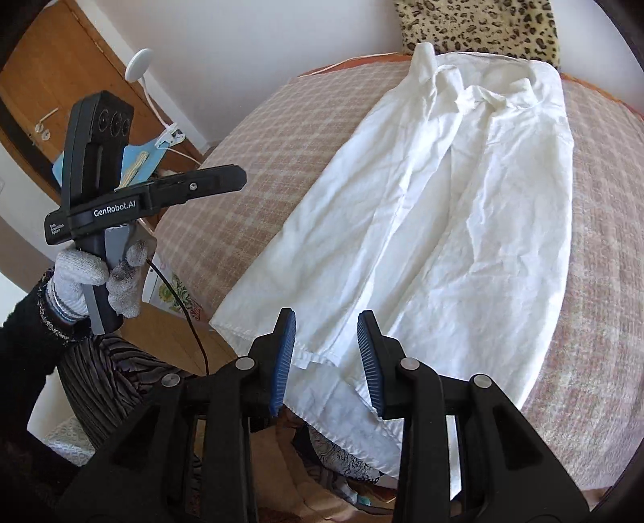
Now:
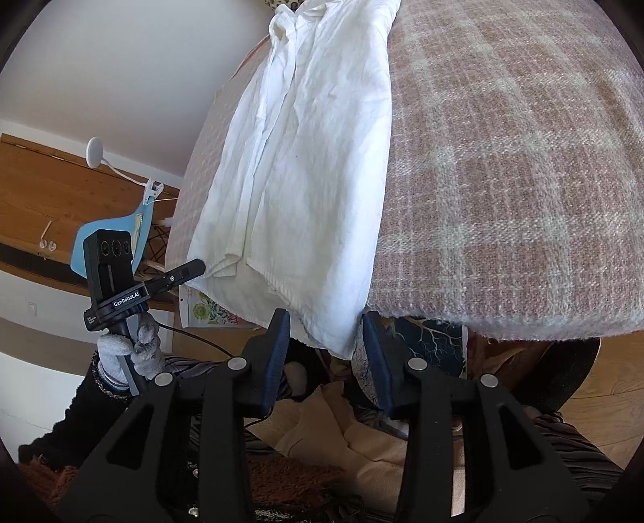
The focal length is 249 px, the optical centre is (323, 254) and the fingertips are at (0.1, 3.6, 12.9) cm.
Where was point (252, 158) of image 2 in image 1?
[382, 242]
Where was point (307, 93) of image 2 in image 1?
[485, 221]
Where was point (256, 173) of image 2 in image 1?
[383, 263]
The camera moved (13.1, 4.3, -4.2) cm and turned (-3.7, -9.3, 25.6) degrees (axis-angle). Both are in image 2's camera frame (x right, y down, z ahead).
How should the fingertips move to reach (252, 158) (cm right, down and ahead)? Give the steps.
Match in image 1: (382, 242)
Lens distortion: small
Corrected for the turn = (382, 242) rotated by (3.7, 9.3, -25.6) degrees = (411, 190)
Parallax in x = 411 − 252 = 159 px
Pixels from centre = 411 − 323 = 88 px
Depth = (focal length × move right − pixels from centre × move ahead) ÷ parallax = (249 × 13.1 − 88 × (-4.2)) ÷ 159 = (3261.9 − (-369.6)) ÷ 159 = 3631.5 ÷ 159 = 22.8 cm
Right of the camera ≈ -7.0 cm
Down from the camera ≈ -9.6 cm
Offset = (right, down, depth) − fingertips = (-7.0, -9.6, 22.8) − (0.1, 3.6, 12.9) = (-7.1, -13.2, 9.9) cm
Between the fingers? no
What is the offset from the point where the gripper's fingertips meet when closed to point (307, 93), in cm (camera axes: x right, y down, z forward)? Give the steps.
Match in image 1: (485, 221)
Lens distortion: too large to triangulate
Depth ≈ 19.0 cm
Right of the camera ≈ -1.4 cm
Down from the camera ≈ -14.5 cm
Offset = (right, down, depth) − fingertips = (-1.4, -14.5, 19.0) − (0.1, 3.6, 12.9) = (-1.5, -18.1, 6.1) cm
Between the fingers? no
